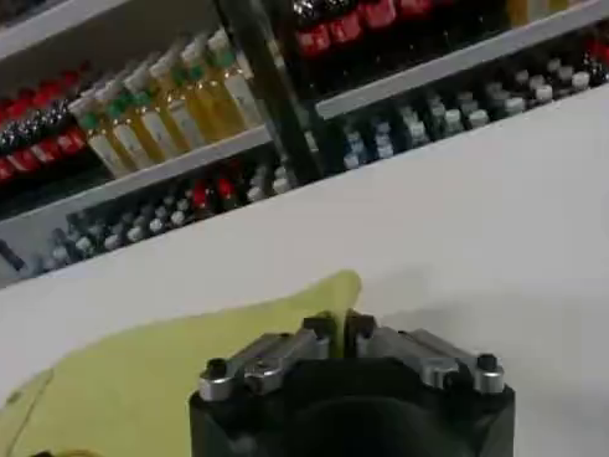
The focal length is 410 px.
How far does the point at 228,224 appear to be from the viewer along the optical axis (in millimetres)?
440

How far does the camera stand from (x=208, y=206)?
1046 mm

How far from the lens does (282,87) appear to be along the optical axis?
2.645 ft

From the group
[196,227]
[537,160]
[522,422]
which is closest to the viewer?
[522,422]

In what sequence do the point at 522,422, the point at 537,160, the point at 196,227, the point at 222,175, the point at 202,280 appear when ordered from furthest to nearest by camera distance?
the point at 222,175 → the point at 196,227 → the point at 202,280 → the point at 537,160 → the point at 522,422

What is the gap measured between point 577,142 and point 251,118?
0.72 metres

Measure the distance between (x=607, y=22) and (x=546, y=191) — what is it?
92.1cm

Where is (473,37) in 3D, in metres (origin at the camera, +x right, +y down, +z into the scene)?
(0.347, -0.390, 0.825)

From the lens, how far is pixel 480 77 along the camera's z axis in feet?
3.34

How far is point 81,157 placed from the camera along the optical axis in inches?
40.49

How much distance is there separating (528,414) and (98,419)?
0.26 m

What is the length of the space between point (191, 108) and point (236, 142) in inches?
4.90

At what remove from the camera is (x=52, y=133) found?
1.00 metres

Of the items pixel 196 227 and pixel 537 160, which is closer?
pixel 537 160

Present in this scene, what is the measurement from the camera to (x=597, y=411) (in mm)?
164

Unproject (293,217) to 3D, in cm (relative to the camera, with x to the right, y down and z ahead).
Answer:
(-1.0, -1.0, 39.8)

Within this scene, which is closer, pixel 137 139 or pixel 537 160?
pixel 537 160

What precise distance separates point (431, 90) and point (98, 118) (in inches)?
31.79

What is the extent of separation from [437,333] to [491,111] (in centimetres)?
86.2

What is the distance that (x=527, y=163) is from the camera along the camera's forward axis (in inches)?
12.74

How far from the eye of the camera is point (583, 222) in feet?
0.82

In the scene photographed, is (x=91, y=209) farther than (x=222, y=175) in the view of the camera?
Yes

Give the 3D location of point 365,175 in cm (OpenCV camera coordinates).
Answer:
(6.1, -5.2, 41.0)
